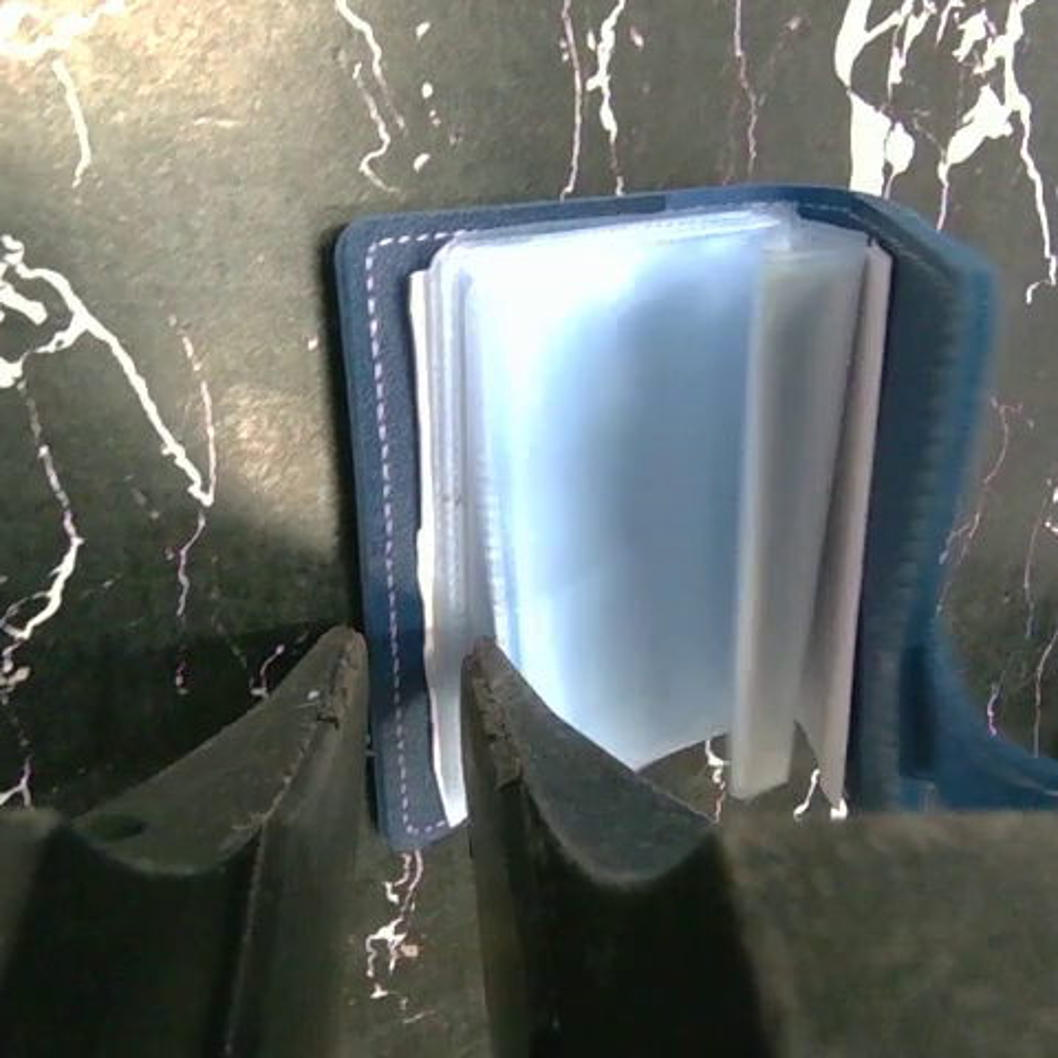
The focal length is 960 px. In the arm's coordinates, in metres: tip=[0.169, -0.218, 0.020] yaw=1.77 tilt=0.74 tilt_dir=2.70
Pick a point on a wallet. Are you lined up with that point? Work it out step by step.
Wallet: at (664, 375)
Going straight down, the gripper lands at: (395, 641)
Offset right in the image ≈ 0.043 m
Offset up in the image ≈ 0.041 m
Image right, in the arm's axes = (cos(yaw), sin(yaw)) = (cos(1.77), sin(1.77)) = (-0.198, 0.980)
Image up, in the arm's axes = (-sin(yaw), cos(yaw)) = (-0.980, -0.198)
Move = offset right · image right + offset up · image up = 0.043 · (-0.198, 0.980) + 0.041 · (-0.980, -0.198) = (-0.049, 0.034) m
Target = tip + move = (0.169, -0.218) + (-0.049, 0.034) = (0.120, -0.184) m
Distance to move = √((-0.049)² + 0.034²) = 0.060 m
Lined up (within 0.02 m)? 0.060 ≥ 0.02, so no
